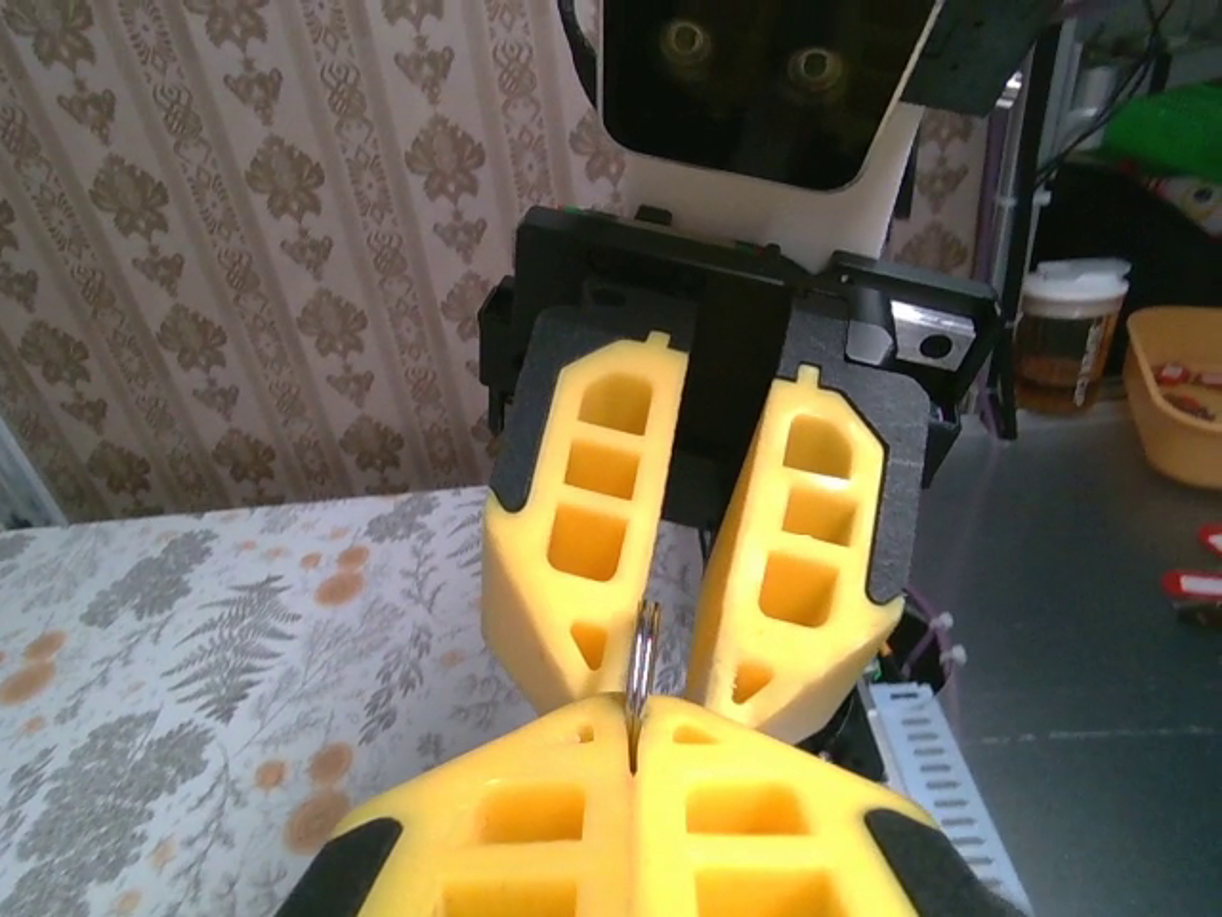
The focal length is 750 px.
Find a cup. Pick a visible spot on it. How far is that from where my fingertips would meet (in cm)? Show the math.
Where the fingertips would meet: pixel (631, 732), depth ≈ 9.4 cm
Cup: pixel (1072, 297), depth ≈ 67.0 cm
Ahead = object depth - fingertip depth = 67.0 - 9.4 = 57.6 cm
Right of the fingertips ≈ 41.1 cm
Down from the fingertips ≈ -18.2 cm
Straight-line distance = √(ahead² + right² + down²) = √(57.6² + 41.1² + (-18.2)²) = 73.1 cm
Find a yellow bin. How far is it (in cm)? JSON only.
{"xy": [1180, 444], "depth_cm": 59.8}
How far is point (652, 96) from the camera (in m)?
0.120
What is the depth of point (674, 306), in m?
0.134
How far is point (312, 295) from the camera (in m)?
0.693
